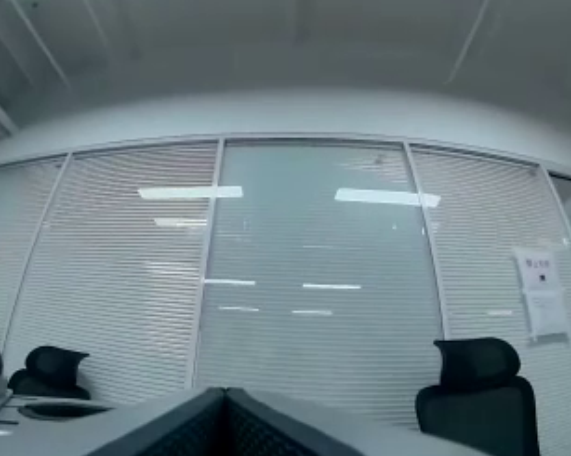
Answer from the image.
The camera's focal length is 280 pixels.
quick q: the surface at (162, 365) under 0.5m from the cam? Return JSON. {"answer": false}
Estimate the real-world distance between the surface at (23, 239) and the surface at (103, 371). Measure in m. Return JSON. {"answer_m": 1.01}
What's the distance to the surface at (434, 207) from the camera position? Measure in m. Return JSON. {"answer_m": 1.44}
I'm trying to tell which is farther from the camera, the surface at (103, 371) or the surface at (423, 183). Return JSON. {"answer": "surface at (423, 183)"}
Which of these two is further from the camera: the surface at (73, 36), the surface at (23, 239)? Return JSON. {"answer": "surface at (73, 36)"}
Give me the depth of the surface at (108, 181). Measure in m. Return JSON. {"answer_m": 1.46}
